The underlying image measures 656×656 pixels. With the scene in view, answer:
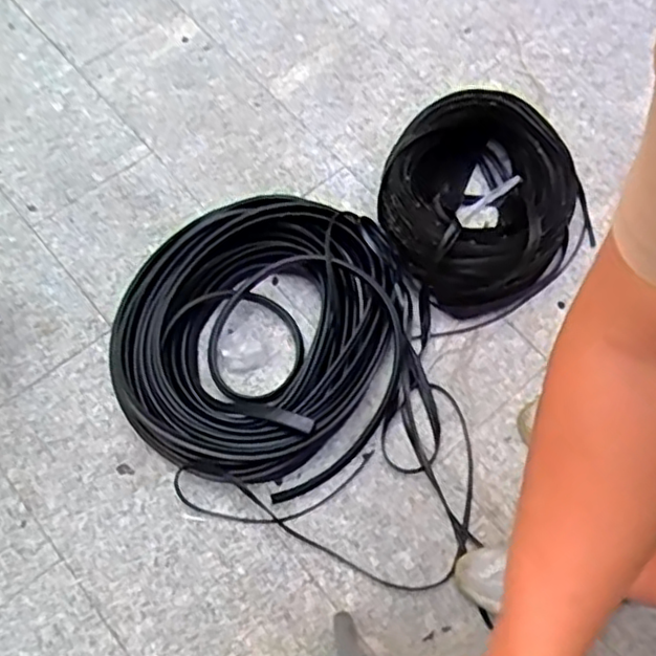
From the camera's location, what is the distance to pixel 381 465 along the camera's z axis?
1.26 m

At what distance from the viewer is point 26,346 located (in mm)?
1361

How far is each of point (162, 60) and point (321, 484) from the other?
3.952 ft

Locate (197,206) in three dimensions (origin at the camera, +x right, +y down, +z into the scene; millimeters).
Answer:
(-286, -265, 1532)

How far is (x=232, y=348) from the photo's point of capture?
52.58 inches

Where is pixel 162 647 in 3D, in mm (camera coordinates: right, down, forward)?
(-266, 514, 1127)

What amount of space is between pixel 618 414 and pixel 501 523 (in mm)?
860

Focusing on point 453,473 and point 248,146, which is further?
point 248,146

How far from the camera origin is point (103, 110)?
1.73 metres

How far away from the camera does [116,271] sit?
1438 millimetres

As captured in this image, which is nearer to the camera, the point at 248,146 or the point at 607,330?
the point at 607,330

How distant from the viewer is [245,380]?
1325mm

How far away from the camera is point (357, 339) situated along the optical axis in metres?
1.31

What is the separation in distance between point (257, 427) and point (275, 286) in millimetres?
311

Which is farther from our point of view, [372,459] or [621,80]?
[621,80]

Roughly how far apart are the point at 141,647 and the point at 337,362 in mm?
575

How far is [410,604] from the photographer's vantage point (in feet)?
3.80

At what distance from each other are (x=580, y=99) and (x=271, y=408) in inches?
42.21

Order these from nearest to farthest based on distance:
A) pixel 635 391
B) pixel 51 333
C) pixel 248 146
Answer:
1. pixel 635 391
2. pixel 51 333
3. pixel 248 146

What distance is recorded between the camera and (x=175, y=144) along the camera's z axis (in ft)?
5.37

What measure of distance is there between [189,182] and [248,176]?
14.1cm

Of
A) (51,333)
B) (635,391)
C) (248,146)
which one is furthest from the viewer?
(248,146)

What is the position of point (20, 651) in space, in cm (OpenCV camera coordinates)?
(-49.4, 52.0, 112.6)
